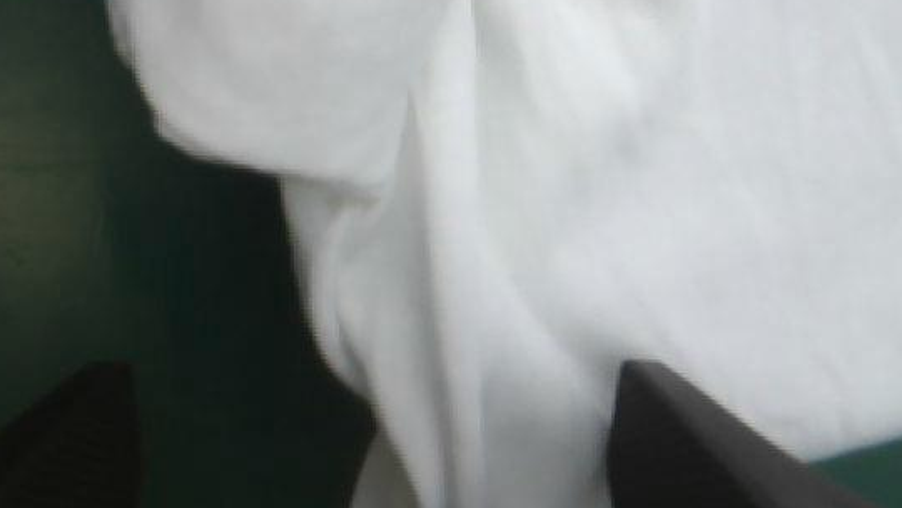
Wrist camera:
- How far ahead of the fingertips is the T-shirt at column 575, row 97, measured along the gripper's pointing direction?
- 0.7 cm
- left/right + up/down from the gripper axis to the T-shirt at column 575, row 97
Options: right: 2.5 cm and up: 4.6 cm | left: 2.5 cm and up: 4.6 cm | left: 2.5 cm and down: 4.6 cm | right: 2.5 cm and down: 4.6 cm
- right: 2.5 cm and up: 4.6 cm
